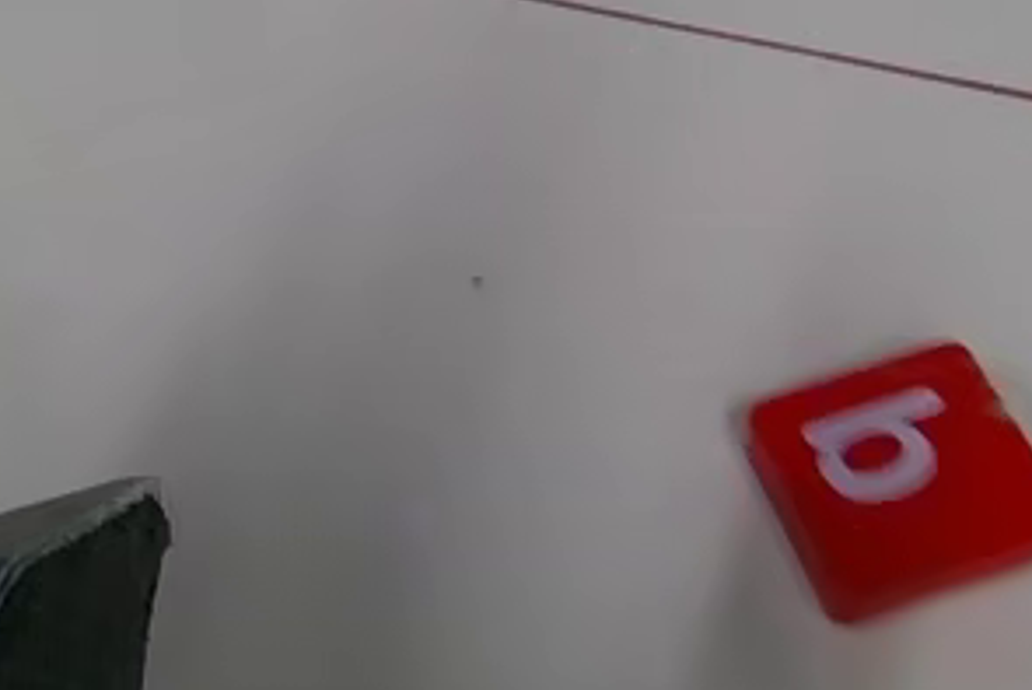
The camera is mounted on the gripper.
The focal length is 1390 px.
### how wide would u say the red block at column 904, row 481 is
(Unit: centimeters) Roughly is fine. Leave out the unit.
3

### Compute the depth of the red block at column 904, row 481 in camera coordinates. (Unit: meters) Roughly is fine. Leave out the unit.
0.17

